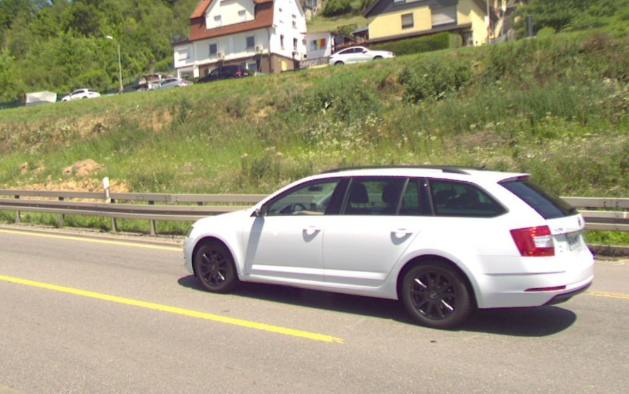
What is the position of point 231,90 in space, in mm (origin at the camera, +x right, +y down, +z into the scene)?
(-5833, -7205, 43959)

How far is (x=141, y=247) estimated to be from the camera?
11.7 m

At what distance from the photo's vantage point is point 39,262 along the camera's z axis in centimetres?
962

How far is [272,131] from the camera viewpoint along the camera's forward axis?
34.1 meters

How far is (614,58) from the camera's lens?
27.8m

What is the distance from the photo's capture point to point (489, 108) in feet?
90.7

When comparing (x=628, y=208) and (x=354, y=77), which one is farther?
(x=354, y=77)

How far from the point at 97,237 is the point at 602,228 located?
399 inches

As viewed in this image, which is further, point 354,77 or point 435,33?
point 435,33

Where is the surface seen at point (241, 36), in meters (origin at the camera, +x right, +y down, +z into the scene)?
(-7.69, -16.29, 65.57)

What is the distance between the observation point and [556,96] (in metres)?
26.2

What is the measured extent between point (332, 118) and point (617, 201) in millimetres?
28908

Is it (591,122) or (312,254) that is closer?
(312,254)

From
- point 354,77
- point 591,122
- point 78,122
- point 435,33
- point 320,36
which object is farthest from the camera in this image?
point 320,36

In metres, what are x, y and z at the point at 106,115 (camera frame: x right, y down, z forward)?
(-15.56, -5.92, 45.45)

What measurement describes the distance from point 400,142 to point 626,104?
829 cm

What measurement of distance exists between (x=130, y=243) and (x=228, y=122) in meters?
25.1

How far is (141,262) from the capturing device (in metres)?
9.99

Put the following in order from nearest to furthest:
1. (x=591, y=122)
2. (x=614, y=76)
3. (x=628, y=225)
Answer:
(x=628, y=225), (x=591, y=122), (x=614, y=76)

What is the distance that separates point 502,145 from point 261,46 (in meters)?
46.9

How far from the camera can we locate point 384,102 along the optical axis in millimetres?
33059

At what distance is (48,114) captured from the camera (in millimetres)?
49227

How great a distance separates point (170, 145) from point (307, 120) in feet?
27.6
